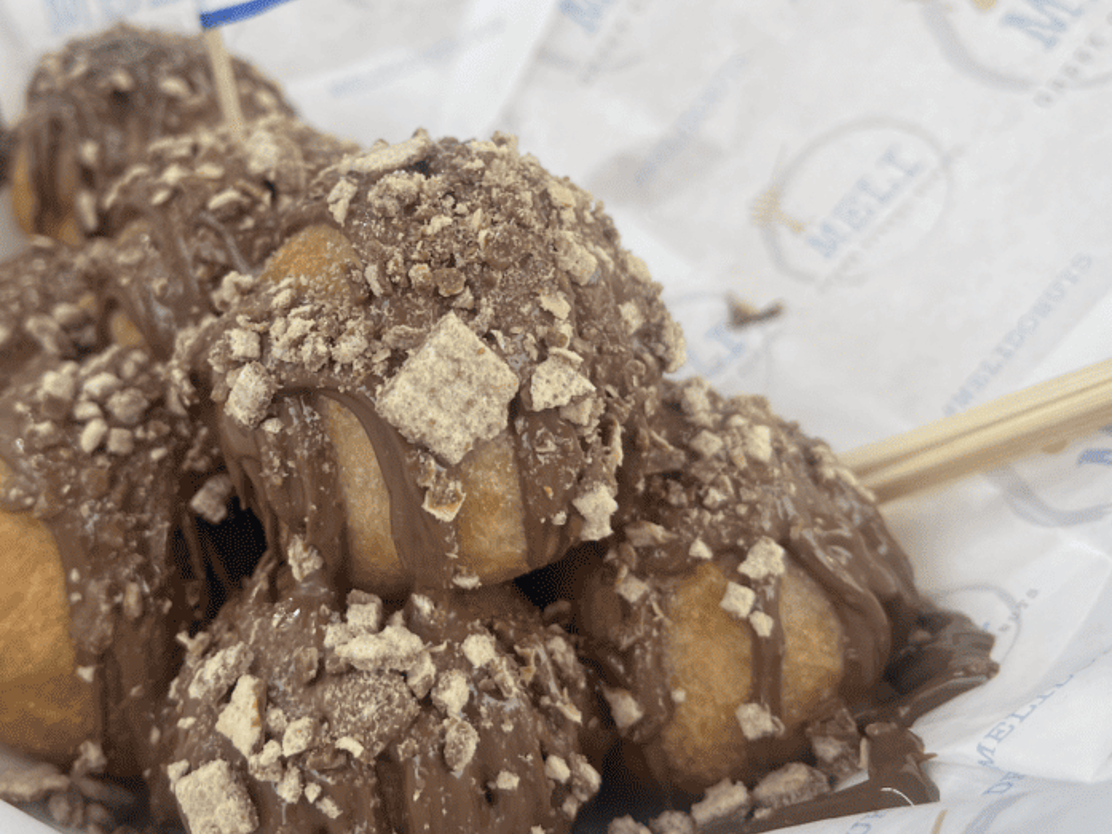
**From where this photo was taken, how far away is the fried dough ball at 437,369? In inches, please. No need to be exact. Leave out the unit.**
4

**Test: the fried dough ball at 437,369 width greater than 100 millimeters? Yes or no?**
no

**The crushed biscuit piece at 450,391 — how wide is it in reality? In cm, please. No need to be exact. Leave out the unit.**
1

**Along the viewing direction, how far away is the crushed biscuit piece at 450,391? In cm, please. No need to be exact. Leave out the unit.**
11

